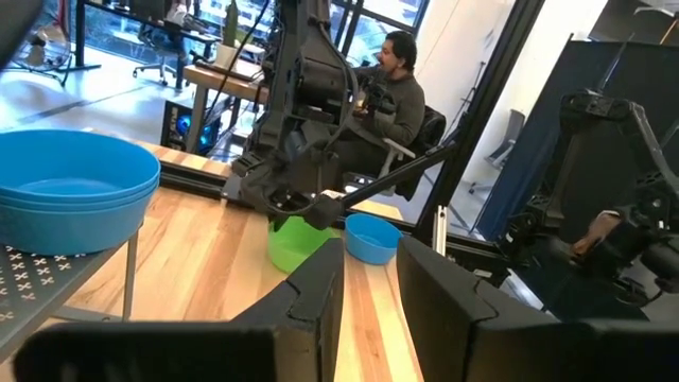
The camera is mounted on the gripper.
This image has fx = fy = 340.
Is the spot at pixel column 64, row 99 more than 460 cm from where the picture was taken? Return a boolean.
false
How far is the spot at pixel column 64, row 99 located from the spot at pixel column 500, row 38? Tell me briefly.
Around 365.1 cm.
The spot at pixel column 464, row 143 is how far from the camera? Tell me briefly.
Close to 64.7 cm.
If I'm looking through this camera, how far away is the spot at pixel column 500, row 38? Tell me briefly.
58.0 cm.
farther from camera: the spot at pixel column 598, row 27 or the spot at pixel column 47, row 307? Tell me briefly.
The spot at pixel column 598, row 27, I'd say.
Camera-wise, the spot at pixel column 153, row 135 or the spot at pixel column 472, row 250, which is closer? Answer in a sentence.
The spot at pixel column 472, row 250 sits closer.
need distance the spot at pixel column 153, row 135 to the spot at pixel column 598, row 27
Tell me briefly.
Looks like 413.2 cm.
